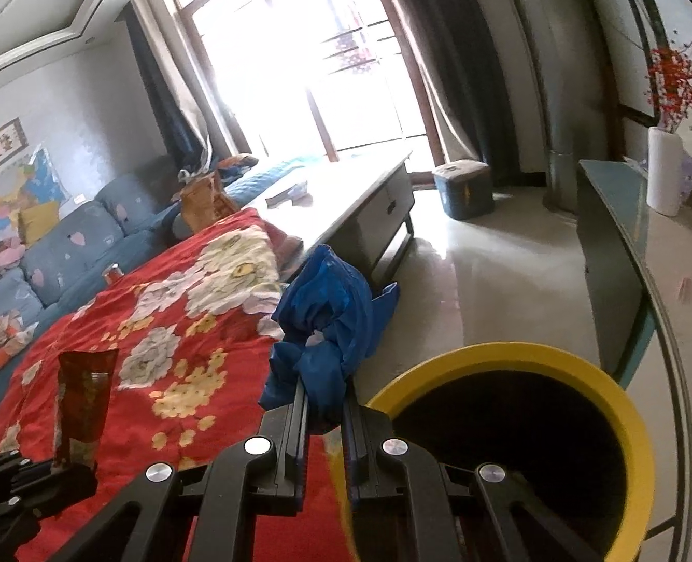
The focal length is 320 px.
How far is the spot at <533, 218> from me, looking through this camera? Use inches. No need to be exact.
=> 54
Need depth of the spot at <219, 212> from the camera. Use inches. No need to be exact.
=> 40
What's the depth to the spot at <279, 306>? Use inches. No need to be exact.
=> 5
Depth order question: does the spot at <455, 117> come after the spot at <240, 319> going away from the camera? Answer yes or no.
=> yes
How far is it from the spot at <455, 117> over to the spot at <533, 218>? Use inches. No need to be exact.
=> 26
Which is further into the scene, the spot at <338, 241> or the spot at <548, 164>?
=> spot at <548, 164>
